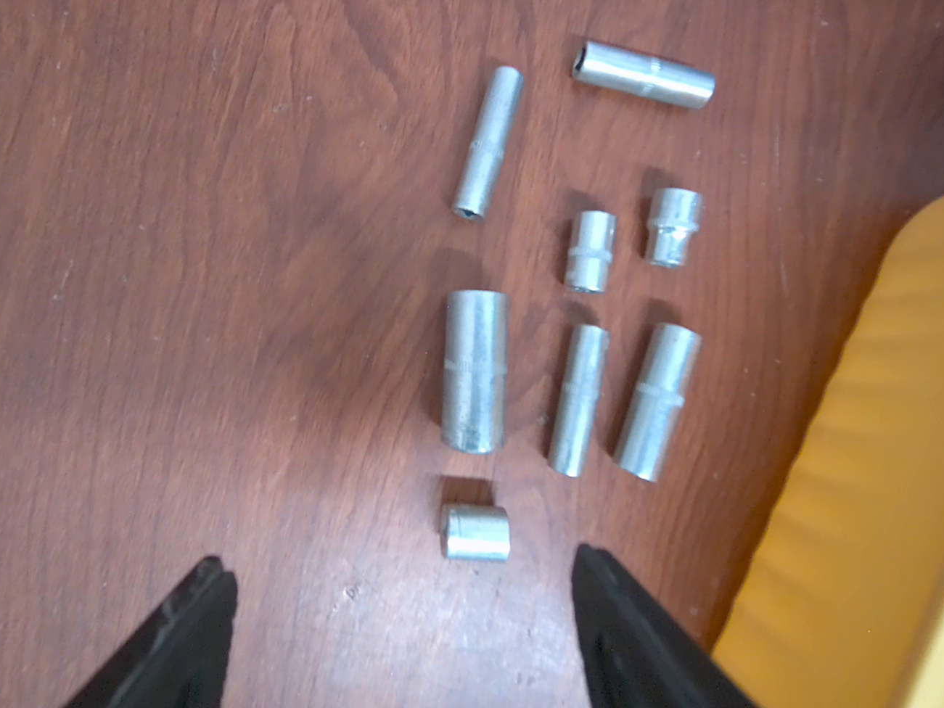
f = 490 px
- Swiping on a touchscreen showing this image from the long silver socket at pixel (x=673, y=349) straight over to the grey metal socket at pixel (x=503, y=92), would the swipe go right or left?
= left
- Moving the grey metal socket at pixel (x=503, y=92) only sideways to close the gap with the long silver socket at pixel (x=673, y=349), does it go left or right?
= right
